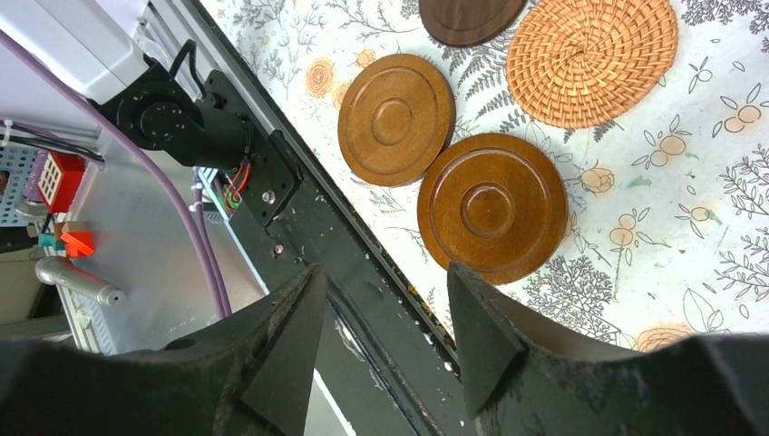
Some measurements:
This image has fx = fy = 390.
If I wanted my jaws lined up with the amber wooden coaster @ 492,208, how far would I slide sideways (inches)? Something like 3.0 in to the right.
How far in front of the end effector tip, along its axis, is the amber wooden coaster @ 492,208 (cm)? About 10.8 cm, forward only.
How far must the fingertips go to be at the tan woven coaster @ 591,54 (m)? Something like 0.208 m.
